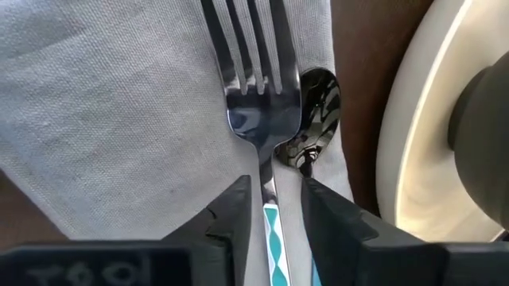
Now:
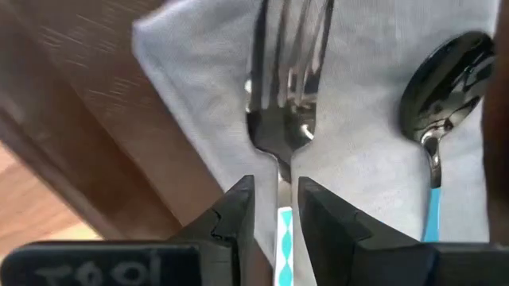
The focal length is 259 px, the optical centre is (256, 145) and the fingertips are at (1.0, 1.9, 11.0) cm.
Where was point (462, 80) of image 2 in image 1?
[318, 113]
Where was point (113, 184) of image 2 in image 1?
out of view
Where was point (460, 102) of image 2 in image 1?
[320, 130]
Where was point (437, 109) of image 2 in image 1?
[303, 137]
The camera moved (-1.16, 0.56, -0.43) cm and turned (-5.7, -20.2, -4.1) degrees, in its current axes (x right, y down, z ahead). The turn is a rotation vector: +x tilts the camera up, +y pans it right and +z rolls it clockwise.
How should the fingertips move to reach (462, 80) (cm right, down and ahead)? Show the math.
In image 1: (318, 113)
Lens distortion: small, but the parallax is too slight for a reliable depth
Estimated depth: about 9.7 cm
Right of the camera: about 7.9 cm
Down from the camera: about -2.5 cm
Offset = (right, down, depth) - fingertips = (7.9, -2.5, 9.7) - (1.0, 1.9, 11.0) = (6.9, -4.4, -1.3) cm
Between the fingers? no
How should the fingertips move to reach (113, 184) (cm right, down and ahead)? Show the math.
In image 1: out of view, so can't triangulate
Estimated depth: about 10.8 cm
Right of the camera = (x - centre x) * depth / focal length = (113 - 256) * 10.8 / 259 = -6.0 cm
Down from the camera = (y - centre y) * depth / focal length = (184 - 145) * 10.8 / 259 = 1.6 cm
Offset = (right, down, depth) - fingertips = (-6.0, 1.6, 10.8) - (1.0, 1.9, 11.0) = (-7.0, -0.3, -0.2) cm
Between the fingers? no
